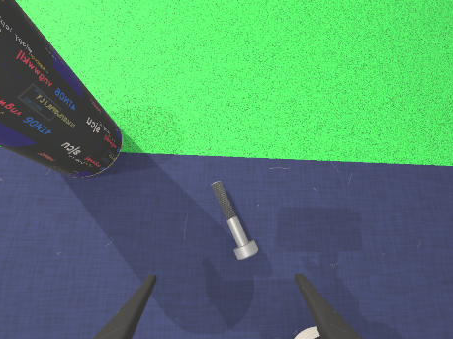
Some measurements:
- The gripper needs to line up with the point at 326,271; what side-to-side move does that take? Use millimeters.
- right: 90 millimeters
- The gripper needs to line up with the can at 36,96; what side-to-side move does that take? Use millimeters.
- left: 95 millimeters
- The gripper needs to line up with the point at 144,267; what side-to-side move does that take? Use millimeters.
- left: 67 millimeters
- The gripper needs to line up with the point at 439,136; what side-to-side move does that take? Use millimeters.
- right: 245 millimeters
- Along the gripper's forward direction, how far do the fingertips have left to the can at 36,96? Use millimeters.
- 18 millimeters
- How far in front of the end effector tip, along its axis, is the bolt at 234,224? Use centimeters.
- 5.7 centimeters
